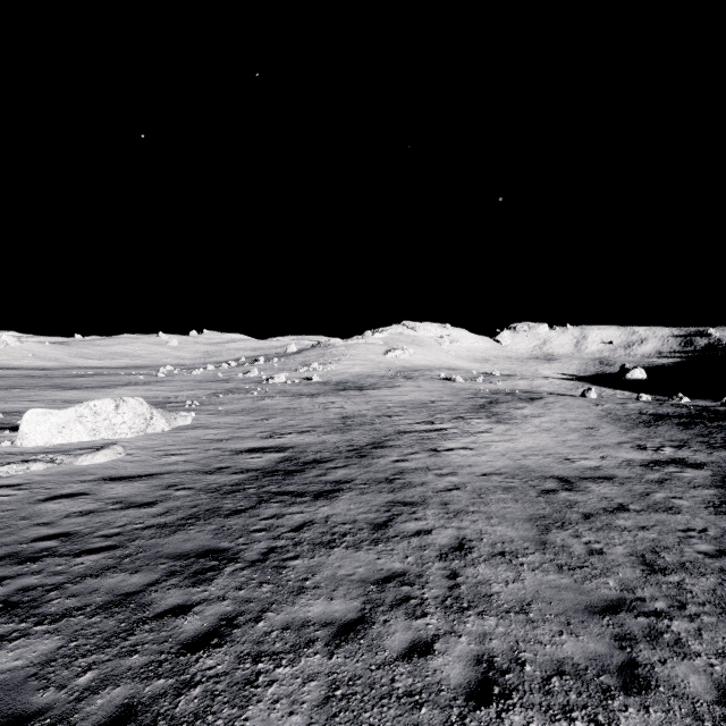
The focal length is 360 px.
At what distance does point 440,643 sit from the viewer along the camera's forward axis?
5656 mm

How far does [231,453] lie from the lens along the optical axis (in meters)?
17.5

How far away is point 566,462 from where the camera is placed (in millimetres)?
17016

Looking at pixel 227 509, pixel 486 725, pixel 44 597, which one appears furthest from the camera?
pixel 227 509

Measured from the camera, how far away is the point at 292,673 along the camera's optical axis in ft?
16.4

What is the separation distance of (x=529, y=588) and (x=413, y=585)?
2.32 m

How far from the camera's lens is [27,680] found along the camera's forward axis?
484cm

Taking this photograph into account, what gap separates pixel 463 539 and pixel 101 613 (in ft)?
25.1

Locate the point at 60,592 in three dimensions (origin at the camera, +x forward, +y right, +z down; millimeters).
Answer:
(6719, -5595, 4252)

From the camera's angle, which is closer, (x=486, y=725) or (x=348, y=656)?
(x=486, y=725)

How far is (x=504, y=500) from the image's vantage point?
1209 centimetres

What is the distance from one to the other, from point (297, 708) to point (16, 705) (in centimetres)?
347

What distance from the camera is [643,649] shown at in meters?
5.64

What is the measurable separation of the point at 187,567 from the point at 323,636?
11.8 ft

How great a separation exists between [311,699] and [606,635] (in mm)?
4808

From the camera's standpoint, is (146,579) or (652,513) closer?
(146,579)

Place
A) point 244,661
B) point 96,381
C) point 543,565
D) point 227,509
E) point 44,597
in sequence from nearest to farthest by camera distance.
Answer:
point 244,661 < point 44,597 < point 543,565 < point 227,509 < point 96,381

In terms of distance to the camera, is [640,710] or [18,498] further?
[18,498]

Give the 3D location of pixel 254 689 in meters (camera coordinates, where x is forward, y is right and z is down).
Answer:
(4.75, -1.42, 4.26)

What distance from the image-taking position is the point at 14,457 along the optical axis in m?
15.4

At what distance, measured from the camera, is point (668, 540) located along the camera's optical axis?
9438 mm

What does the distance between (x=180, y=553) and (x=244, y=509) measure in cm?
263

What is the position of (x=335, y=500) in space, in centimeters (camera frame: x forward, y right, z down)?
(1167, -89, 443)
